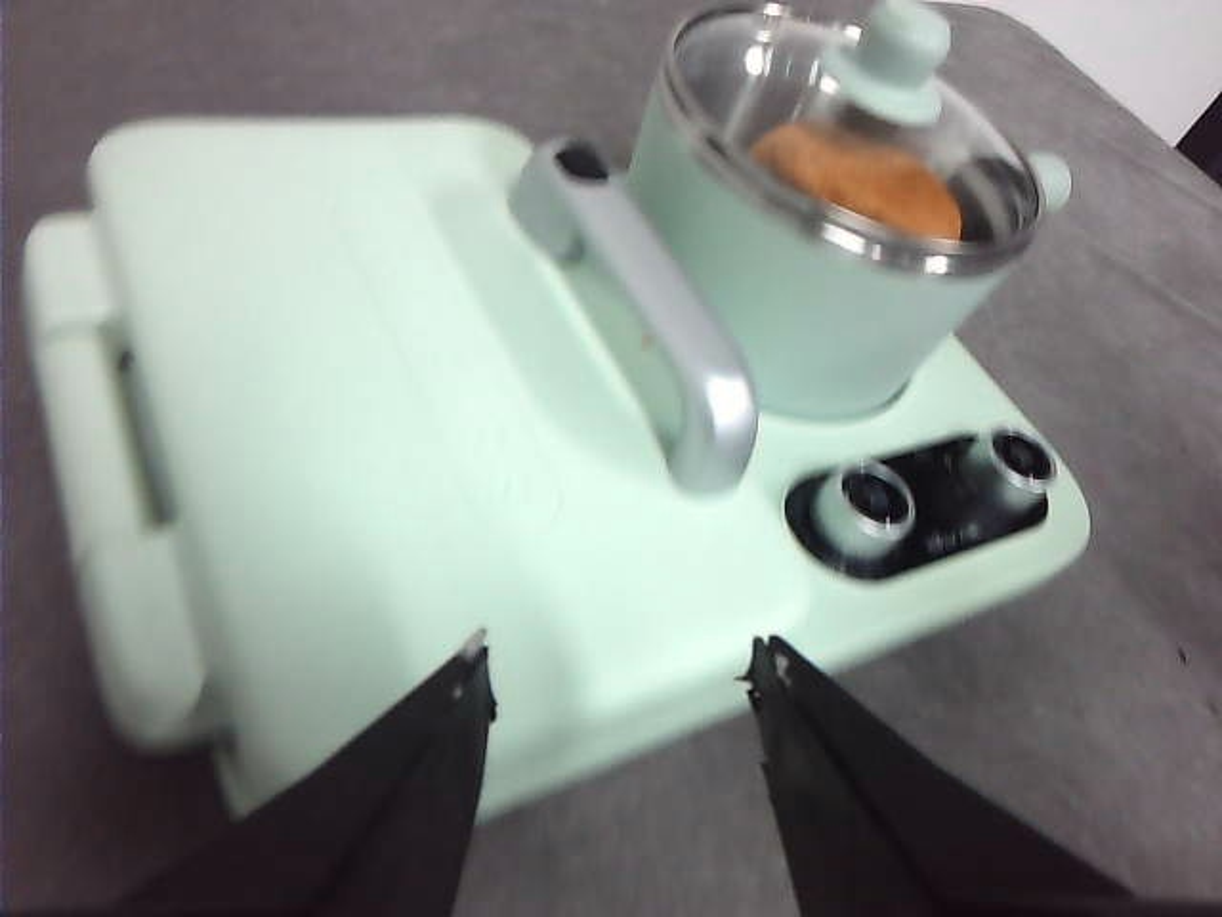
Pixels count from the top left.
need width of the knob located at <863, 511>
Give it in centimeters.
3.3 centimeters
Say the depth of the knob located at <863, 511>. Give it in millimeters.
307 millimeters
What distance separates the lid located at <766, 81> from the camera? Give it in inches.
14.9 inches
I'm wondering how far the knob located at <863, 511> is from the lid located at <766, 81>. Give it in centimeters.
19.7 centimeters
